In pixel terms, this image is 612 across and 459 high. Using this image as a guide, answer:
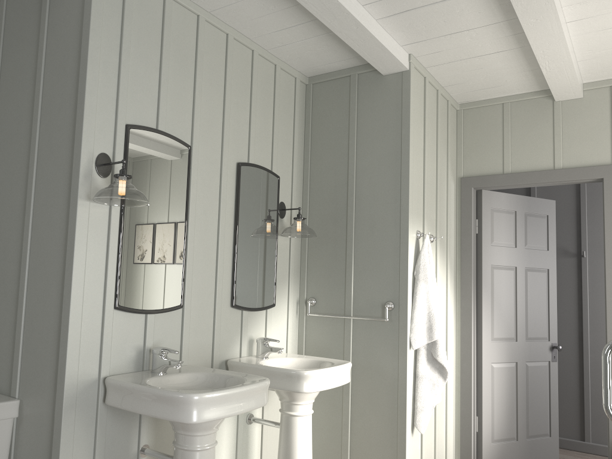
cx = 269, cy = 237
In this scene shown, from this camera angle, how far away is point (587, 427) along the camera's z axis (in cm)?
451

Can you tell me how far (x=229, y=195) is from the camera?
9.84ft

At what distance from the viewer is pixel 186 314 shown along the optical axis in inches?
105

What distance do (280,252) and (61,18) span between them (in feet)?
5.89

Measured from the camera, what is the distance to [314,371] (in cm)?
266

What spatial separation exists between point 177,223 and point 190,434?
1002 mm

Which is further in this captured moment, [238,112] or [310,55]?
[310,55]

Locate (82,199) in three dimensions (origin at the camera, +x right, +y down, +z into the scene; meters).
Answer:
(-0.78, -0.16, 2.20)

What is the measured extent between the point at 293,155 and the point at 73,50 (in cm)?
162

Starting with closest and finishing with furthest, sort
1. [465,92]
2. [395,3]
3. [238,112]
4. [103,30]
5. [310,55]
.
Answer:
1. [103,30]
2. [395,3]
3. [238,112]
4. [310,55]
5. [465,92]

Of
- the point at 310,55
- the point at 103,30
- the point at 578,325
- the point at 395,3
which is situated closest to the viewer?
the point at 103,30

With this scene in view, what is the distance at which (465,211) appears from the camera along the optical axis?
13.1 ft

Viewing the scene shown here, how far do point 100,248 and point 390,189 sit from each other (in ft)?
6.01

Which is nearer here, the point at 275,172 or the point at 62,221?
the point at 62,221

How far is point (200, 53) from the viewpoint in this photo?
2.81m

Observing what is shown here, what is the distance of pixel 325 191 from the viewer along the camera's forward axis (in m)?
3.56

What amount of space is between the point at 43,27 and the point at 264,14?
1129 mm

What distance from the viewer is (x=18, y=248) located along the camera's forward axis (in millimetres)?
2430

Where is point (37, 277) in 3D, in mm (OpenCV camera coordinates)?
(-1017, 172, 2318)

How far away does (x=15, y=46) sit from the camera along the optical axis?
2623mm

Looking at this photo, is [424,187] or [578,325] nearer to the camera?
[424,187]

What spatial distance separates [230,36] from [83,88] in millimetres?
1103

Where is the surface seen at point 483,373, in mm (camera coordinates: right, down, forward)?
(1575, 998, 3876)
